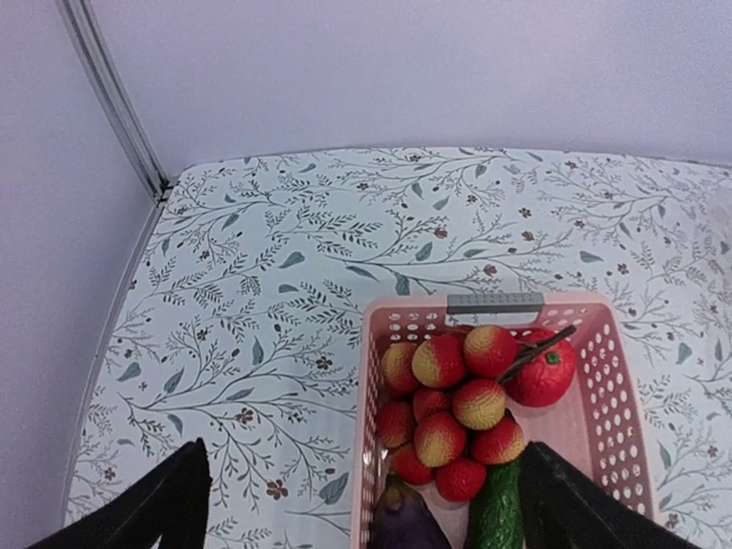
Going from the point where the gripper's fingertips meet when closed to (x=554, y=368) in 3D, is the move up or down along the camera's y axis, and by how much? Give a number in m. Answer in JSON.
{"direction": "down", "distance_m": 0.025}

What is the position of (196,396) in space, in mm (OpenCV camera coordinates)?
(-164, 125, 348)

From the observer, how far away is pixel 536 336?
0.974ft

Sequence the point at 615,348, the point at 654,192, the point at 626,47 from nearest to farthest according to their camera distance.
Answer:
the point at 615,348 < the point at 626,47 < the point at 654,192

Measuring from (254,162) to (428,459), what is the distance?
1.584 ft

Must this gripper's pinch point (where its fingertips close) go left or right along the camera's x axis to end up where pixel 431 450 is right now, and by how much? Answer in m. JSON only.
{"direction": "right", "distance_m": 0.045}

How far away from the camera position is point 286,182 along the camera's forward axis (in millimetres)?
528

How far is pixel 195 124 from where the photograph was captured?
523mm

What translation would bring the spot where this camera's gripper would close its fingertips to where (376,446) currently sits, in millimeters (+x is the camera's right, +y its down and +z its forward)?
(11, 93, 205)

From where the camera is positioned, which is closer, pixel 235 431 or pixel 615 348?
pixel 615 348

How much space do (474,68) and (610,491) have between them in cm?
50.3

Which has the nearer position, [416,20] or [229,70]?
[416,20]

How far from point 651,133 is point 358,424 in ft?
2.13

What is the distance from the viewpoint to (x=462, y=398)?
24.4 cm

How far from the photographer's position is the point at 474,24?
410mm

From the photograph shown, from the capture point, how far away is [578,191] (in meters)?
0.48

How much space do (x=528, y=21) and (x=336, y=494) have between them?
1.858 feet

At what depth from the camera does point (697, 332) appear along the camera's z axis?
1.092ft

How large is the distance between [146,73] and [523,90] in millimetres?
534

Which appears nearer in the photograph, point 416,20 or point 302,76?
point 416,20

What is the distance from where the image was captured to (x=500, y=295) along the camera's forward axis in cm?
29.4

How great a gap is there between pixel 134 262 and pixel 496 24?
1.880 ft

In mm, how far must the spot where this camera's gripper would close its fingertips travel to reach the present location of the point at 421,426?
172

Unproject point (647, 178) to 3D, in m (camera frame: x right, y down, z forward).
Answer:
(0.446, -0.142, 0.488)

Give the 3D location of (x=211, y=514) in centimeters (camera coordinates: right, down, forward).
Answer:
(-13.3, 21.3, 27.8)

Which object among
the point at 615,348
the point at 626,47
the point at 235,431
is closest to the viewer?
the point at 615,348

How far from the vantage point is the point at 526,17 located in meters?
0.39
